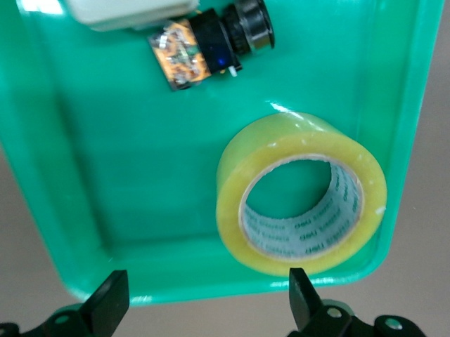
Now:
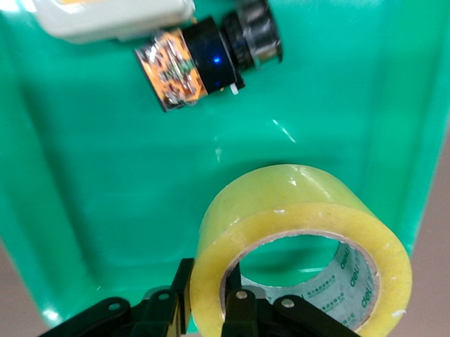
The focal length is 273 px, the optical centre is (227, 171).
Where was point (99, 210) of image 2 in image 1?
[113, 185]
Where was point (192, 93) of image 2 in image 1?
[197, 75]
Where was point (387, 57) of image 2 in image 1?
[368, 45]
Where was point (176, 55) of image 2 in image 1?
[183, 42]
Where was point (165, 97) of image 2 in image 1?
[173, 79]
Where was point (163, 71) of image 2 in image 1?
[171, 56]
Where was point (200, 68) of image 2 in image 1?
[204, 52]
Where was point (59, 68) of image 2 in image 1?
[81, 55]
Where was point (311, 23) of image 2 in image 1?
[300, 15]
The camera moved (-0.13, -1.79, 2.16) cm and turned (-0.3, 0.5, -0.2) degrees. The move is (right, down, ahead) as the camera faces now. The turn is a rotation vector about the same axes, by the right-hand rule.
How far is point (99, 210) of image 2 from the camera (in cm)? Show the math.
Match in image 1: (113, 185)
Lens distortion: small
With the camera's turn undone = (113, 185) rotated by (0.3, -0.5, 0.2) degrees = (110, 183)
Disparity in y = 183 - 210 = -27 px
Pixels from centre = 183 - 171 = 12 px
Depth = (focal length · move down - pixels from centre · move ahead) / disparity = (273 · (-1.79) - 12 · 2.16) / (-27) = (-488.67 - 25.92) / (-27) = -514.59 / (-27) = 19.1 cm
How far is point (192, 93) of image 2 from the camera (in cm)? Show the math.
Match in image 1: (197, 75)
Lens distortion: small
With the camera's turn undone = (197, 75) rotated by (0.3, -0.5, 0.2) degrees = (195, 73)
Disparity in y = 73 - 93 = -20 px
Pixels from centre = 73 - 171 = -98 px
Depth = (focal length · move down - pixels from centre · move ahead) / disparity = (273 · (-1.79) - (-98) · 2.16) / (-20) = (-488.67 - (-211.68)) / (-20) = -276.99 / (-20) = 13.8 cm
